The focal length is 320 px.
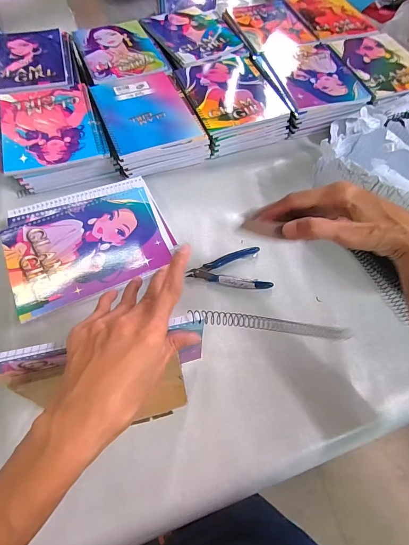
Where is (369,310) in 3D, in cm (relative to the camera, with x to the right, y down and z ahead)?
(23.6, 5.4, 46.1)

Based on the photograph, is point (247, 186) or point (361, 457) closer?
point (247, 186)

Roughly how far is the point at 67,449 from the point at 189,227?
380 millimetres

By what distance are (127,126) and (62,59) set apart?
0.258m

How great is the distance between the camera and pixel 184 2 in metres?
0.865

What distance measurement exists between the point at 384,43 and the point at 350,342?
2.203 ft

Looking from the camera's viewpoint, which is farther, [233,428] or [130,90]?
[130,90]

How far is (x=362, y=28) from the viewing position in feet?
2.411

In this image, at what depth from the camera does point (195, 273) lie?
477mm

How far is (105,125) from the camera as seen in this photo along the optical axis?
1.805 feet

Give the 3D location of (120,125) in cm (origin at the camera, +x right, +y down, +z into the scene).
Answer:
(-14.3, -25.0, 54.9)

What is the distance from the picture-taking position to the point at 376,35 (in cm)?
71.5

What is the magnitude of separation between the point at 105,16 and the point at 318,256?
1.044m

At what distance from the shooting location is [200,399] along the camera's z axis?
0.394m

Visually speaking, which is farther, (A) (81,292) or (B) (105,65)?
(B) (105,65)

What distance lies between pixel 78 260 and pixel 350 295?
0.387m

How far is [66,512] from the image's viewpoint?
1.059 feet

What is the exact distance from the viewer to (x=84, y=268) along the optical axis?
0.412 m

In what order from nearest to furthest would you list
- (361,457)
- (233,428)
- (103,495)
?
1. (103,495)
2. (233,428)
3. (361,457)

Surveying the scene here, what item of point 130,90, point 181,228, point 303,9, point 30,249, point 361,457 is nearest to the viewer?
point 30,249

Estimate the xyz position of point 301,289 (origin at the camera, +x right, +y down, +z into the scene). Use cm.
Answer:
(14.5, 2.5, 47.9)

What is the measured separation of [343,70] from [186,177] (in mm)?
399

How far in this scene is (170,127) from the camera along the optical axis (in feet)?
1.809
